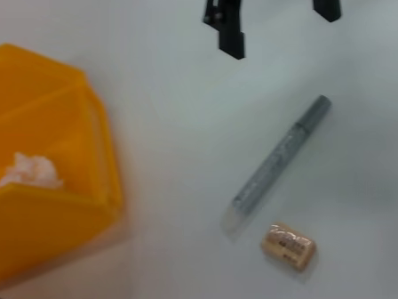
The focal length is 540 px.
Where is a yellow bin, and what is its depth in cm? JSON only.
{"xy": [9, 188], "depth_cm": 34.8}
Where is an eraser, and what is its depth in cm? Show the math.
Pixel: (287, 245)
Edge pixels: (266, 234), (310, 258)
Span in the image = sqrt((310 - 266)**2 + (258 - 234)**2) = 50 px
Actual span ~ 3.5 cm
Distance from the camera = focal length * actual span / span in the image = 540 * 3.5 / 50 = 37.8 cm
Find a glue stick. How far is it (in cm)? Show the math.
Pixel: (276, 160)
Edge pixels: (224, 228), (328, 99)
Span in the image = sqrt((328 - 224)**2 + (228 - 99)**2) = 166 px
Actual span ~ 13.0 cm
Distance from the camera = focal length * actual span / span in the image = 540 * 13.0 / 166 = 42.3 cm
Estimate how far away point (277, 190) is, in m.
0.415
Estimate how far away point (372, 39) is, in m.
0.463
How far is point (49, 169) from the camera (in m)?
0.461
